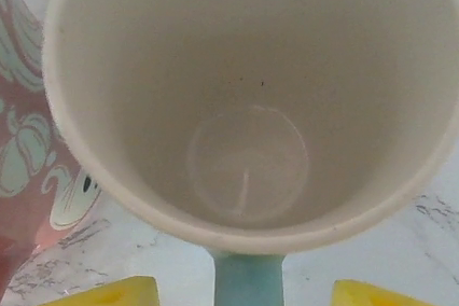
Does 10 cm of forward motion overshoot the cream mug at pixel [259, 73], in terms of where the gripper's fingertips end up?
Yep.
With this view, which vertical direction should the gripper go to avoid bumping into the cream mug at pixel [259, 73]?
Down.
